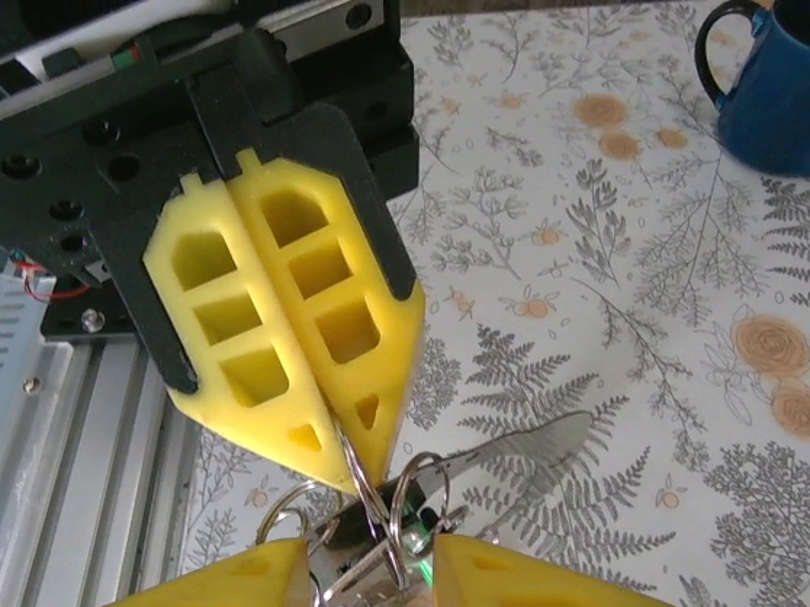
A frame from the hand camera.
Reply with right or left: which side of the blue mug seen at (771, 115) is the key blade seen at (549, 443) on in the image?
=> left
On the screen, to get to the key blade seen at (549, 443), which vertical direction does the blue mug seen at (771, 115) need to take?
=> down
